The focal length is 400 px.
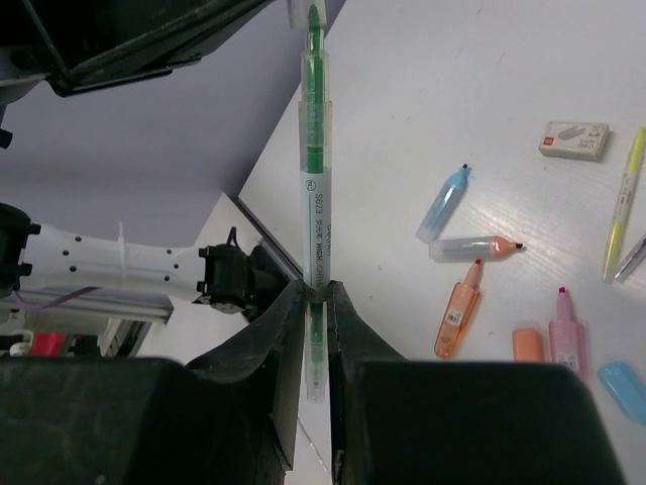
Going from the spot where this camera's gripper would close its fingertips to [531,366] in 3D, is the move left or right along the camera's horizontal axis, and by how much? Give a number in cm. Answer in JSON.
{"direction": "right", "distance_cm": 2.3}

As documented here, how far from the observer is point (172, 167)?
748mm

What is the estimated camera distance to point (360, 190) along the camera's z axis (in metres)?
0.577

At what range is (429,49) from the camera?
21.85 inches

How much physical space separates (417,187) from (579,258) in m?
0.207

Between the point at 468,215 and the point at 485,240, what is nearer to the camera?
the point at 485,240

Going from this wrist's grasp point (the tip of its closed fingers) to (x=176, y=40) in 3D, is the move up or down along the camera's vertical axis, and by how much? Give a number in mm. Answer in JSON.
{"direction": "up", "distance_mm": 78}

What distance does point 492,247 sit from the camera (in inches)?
16.29

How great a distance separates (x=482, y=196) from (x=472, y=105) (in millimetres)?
122

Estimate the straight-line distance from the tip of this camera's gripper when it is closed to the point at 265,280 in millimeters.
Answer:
468

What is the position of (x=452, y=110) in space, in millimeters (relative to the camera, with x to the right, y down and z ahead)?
(154, -165, 503)

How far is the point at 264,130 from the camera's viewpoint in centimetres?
81.3

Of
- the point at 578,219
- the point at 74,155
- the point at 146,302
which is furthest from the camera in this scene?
the point at 146,302

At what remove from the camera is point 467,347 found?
1.371 feet

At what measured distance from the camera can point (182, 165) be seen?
75.6 cm

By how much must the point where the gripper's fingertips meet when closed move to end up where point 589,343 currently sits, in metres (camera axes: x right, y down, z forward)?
(0.233, 0.072, 0.196)

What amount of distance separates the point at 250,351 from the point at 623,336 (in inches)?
14.43

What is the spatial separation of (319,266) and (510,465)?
0.106 metres

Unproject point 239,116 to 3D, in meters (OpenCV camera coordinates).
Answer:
(-0.179, -0.239, 0.769)

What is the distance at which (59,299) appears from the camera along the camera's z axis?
0.651 metres

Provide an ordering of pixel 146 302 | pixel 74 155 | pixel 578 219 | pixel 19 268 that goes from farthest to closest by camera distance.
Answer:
pixel 146 302 > pixel 74 155 > pixel 19 268 > pixel 578 219

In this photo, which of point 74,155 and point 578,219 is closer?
point 578,219

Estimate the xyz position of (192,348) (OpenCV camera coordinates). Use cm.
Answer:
(-27.6, 21.4, 77.9)

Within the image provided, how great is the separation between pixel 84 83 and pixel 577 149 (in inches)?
15.94

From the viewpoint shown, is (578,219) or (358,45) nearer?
(578,219)

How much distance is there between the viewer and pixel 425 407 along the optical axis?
32 mm

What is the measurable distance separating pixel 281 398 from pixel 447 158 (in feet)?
1.547
